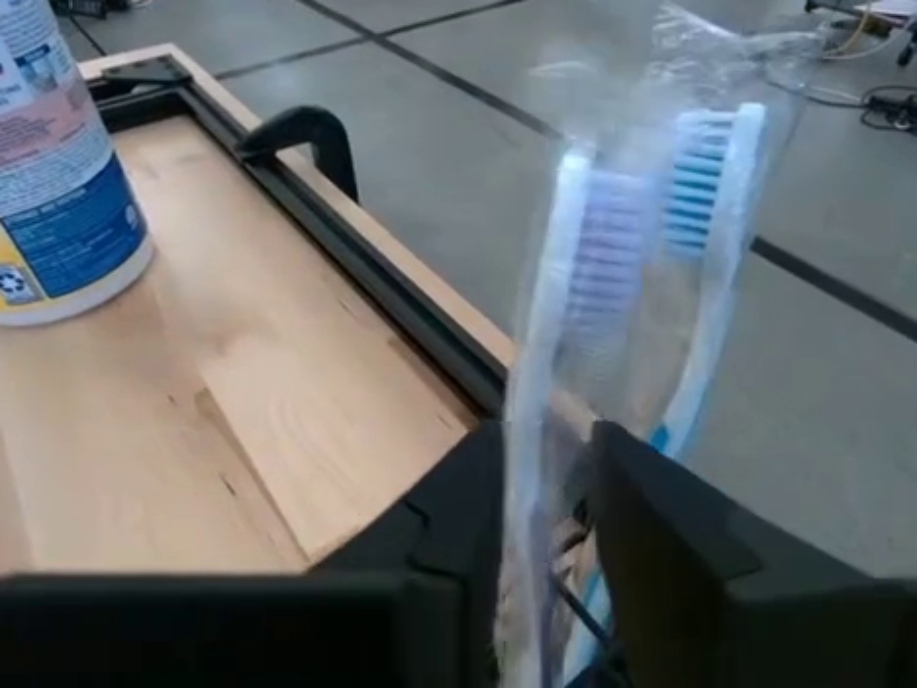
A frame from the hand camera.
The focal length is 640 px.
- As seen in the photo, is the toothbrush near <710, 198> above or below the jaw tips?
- above
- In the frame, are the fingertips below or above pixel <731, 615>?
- above
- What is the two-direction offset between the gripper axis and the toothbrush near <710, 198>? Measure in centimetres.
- right 2.9 centimetres, up 3.9 centimetres
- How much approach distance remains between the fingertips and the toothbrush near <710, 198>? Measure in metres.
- approximately 0.018 metres
